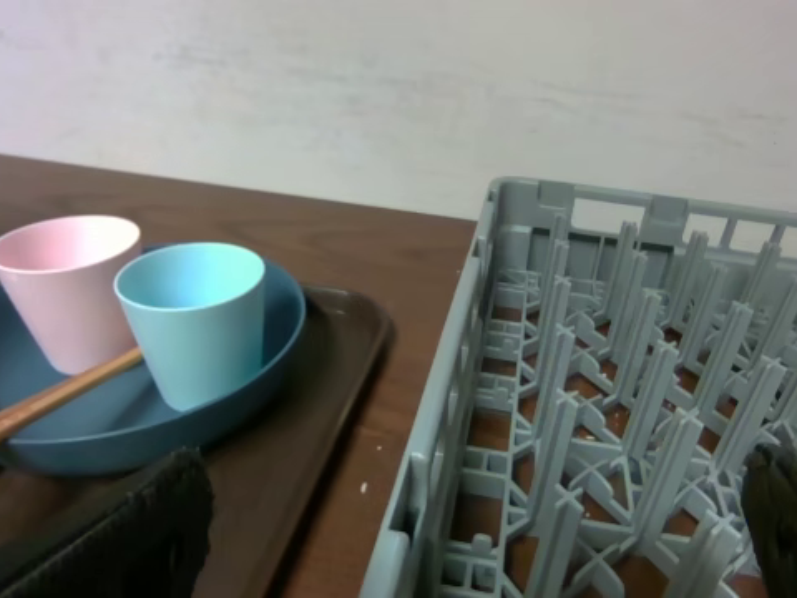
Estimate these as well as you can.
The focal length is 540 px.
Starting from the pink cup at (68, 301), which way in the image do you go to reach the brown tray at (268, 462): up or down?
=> Down
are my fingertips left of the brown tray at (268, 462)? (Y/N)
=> N
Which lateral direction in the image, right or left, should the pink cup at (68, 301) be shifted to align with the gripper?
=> Right
